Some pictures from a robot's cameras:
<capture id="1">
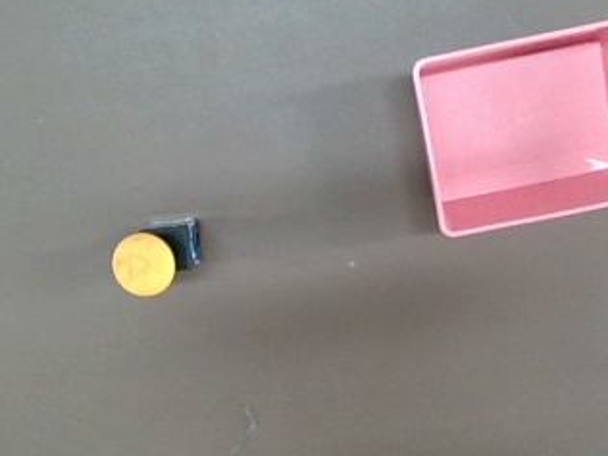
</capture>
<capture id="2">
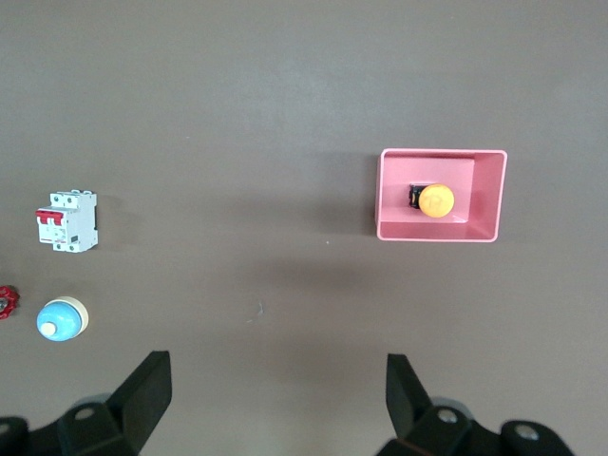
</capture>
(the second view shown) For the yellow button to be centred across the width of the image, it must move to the left.
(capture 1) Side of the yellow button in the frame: left.
